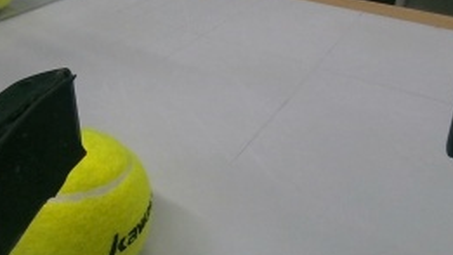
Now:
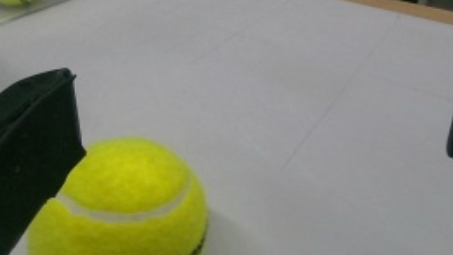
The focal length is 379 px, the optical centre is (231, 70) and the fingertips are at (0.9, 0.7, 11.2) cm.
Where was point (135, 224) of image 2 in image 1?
[72, 203]
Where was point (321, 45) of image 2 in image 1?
[284, 44]
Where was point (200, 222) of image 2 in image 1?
[140, 204]
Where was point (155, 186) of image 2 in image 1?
[93, 169]
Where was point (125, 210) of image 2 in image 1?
[64, 191]
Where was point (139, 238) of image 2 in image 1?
[76, 216]
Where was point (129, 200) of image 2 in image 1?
[68, 181]
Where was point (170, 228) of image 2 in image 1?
[108, 207]
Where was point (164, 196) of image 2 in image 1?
[102, 178]
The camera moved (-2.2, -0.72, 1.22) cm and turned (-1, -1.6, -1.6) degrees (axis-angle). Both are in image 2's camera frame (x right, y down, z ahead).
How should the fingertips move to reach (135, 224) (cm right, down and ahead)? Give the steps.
Same point in image 1: (72, 203)
Lens distortion: small
Without the rotation = (72, 203) rotated by (1, 1.6, 1.6) degrees = (82, 190)
Parallax in x = 82 - 135 = -53 px
Pixels from centre = 82 - 231 = -149 px
Depth = (focal length * move right - pixels from centre * move ahead) / parallax = (379 * (-2.2) - (-149) * 1.22) / (-53) = (-833.8 - (-181.78)) / (-53) = -652.02 / (-53) = 12.3 cm
Right of the camera = (x - centre x) * depth / focal length = (135 - 231) * 12.3 / 379 = -3.1 cm
Down from the camera = (y - centre y) * depth / focal length = (224 - 70) * 12.3 / 379 = 5.0 cm
From the fingertips = (right, down, depth) - fingertips = (-3.1, 5.0, 12.3) - (0.9, 0.7, 11.2) = (-4.0, 4.3, 1.1) cm
Between the fingers? no
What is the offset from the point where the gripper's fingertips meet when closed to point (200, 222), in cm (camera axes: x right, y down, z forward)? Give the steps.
Same point in image 1: (140, 204)
Lens distortion: small
Without the rotation = (140, 204) rotated by (1, 1.6, 1.6) degrees = (148, 193)
Parallax in x = 148 - 200 = -52 px
Pixels from centre = 148 - 231 = -83 px
Depth = (focal length * move right - pixels from centre * move ahead) / parallax = (379 * (-2.2) - (-83) * 1.22) / (-52) = (-833.8 - (-101.26)) / (-52) = -732.54 / (-52) = 14.1 cm
Right of the camera = (x - centre x) * depth / focal length = (200 - 231) * 14.1 / 379 = -1.2 cm
Down from the camera = (y - centre y) * depth / focal length = (222 - 70) * 14.1 / 379 = 5.7 cm
From the fingertips = (right, down, depth) - fingertips = (-1.2, 5.7, 14.1) - (0.9, 0.7, 11.2) = (-2.1, 5.0, 2.9) cm
Between the fingers? no
